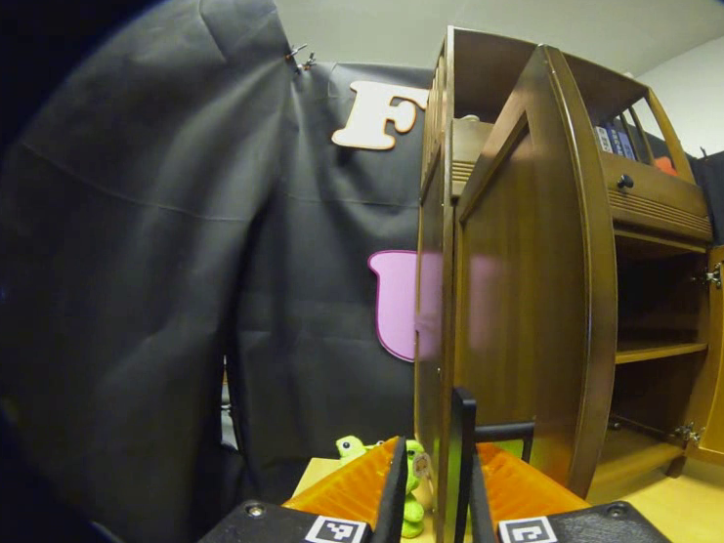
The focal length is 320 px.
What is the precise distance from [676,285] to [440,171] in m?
0.569

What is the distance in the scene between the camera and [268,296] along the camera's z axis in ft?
2.140

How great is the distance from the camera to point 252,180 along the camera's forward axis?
0.576m

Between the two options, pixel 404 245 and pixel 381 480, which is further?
pixel 404 245

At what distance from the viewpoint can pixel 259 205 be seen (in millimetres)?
583

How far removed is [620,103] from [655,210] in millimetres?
532

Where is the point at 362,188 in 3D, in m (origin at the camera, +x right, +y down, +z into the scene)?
(-0.005, -0.234, 0.761)

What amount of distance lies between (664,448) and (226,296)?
94.5cm

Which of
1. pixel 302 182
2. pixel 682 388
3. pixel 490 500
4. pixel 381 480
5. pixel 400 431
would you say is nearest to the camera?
pixel 490 500

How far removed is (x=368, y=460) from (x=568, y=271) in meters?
0.121

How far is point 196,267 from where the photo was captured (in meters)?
0.442

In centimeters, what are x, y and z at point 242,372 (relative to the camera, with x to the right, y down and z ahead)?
(-25.3, 22.1, 57.5)

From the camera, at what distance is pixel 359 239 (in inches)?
29.28

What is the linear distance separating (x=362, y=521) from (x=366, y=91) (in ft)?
3.336

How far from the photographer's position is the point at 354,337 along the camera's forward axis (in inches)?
28.03

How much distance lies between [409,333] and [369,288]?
151 mm

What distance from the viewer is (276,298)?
67.0cm

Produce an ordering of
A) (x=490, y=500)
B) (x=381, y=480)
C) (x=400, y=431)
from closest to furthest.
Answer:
1. (x=490, y=500)
2. (x=381, y=480)
3. (x=400, y=431)

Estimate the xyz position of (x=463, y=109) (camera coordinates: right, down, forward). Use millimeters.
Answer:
(257, -540, 759)

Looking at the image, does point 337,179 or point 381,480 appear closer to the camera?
point 381,480

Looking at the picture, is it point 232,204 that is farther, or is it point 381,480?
point 232,204

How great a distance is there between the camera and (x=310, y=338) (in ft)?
2.317

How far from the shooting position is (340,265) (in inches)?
28.94
